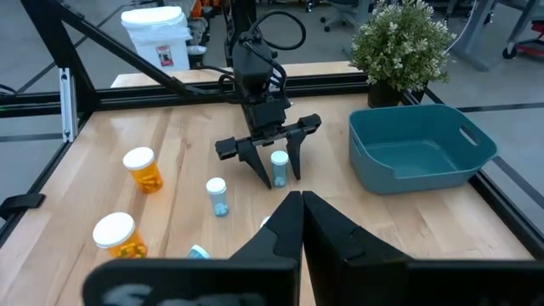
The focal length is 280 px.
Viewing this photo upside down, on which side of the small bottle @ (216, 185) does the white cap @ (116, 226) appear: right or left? right
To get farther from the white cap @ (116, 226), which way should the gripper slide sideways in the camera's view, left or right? right
